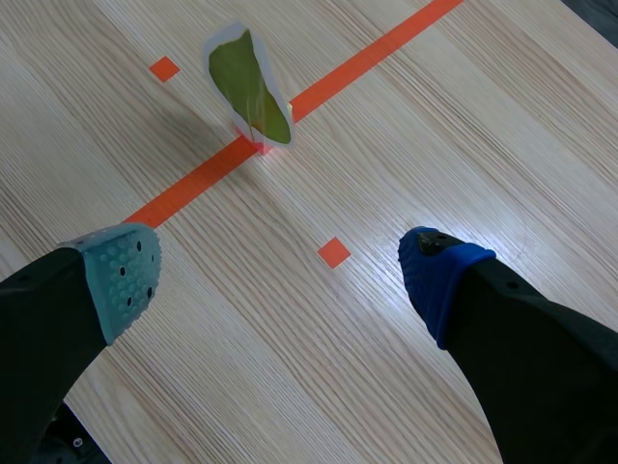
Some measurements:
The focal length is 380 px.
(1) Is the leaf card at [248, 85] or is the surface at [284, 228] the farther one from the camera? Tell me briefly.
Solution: I think the surface at [284, 228].
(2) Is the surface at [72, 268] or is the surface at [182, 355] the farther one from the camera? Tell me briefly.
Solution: I think the surface at [182, 355].
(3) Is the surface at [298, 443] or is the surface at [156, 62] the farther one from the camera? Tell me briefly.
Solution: I think the surface at [156, 62].
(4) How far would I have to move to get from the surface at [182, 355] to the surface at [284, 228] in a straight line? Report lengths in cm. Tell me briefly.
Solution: Looks like 12.1 cm.
